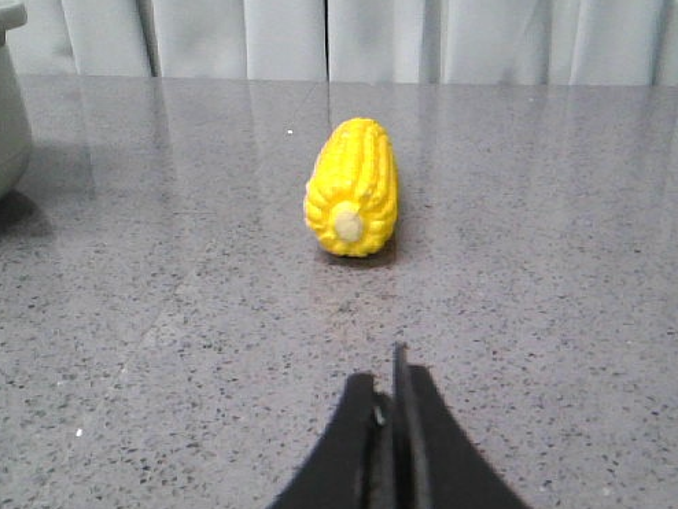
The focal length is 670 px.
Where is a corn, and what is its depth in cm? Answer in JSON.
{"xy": [349, 205], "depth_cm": 33.4}
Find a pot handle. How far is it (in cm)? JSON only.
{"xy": [2, 15], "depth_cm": 33.0}
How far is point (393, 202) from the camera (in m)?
0.348
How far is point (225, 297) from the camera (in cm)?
32.4
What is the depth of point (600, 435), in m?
0.238
